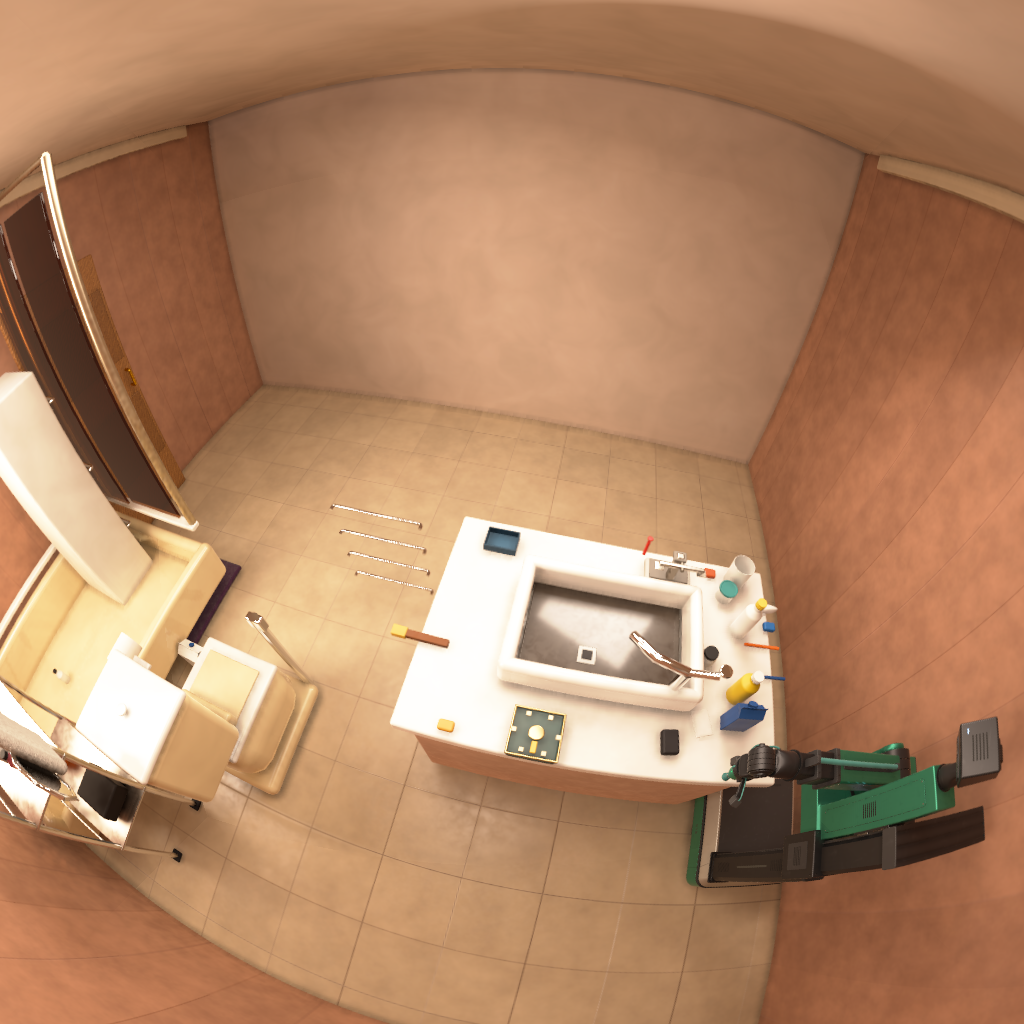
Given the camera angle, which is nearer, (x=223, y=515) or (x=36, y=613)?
(x=36, y=613)

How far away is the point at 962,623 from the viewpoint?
96.5 cm

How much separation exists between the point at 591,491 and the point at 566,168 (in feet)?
7.048

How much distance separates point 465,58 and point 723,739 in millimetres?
3134

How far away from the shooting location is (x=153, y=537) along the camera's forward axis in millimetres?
2177

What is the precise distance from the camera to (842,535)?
6.225ft

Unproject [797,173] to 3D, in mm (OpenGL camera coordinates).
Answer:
(1690, 2003, -1750)

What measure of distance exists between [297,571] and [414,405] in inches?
70.19

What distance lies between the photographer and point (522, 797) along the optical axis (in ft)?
5.804

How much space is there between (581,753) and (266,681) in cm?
131.4

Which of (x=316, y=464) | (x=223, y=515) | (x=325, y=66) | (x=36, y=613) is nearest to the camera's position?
(x=325, y=66)

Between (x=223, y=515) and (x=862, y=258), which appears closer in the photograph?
(x=862, y=258)

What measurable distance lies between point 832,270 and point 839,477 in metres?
1.394

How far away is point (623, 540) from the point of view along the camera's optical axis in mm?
2814

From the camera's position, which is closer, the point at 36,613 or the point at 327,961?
the point at 327,961

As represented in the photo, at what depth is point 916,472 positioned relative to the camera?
135.8cm

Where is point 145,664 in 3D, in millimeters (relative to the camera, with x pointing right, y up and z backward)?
(-1321, -550, -1182)

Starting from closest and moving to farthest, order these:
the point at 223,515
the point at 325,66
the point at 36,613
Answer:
the point at 325,66, the point at 36,613, the point at 223,515

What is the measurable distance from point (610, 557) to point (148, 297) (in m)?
3.471

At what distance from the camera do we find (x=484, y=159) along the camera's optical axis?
2.175m

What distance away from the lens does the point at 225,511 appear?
2.795 m

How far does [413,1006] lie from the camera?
1.033m

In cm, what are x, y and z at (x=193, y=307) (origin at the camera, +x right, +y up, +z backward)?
(-253.3, 162.6, -270.0)
